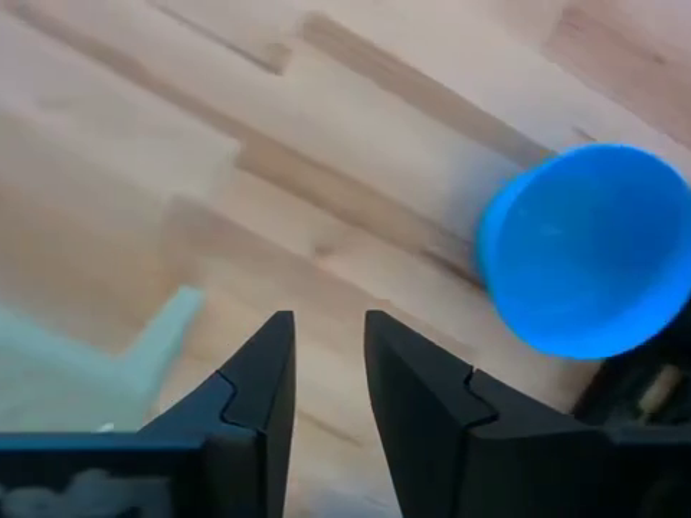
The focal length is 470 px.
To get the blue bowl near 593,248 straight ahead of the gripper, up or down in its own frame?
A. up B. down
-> B
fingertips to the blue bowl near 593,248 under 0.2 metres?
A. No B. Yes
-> A
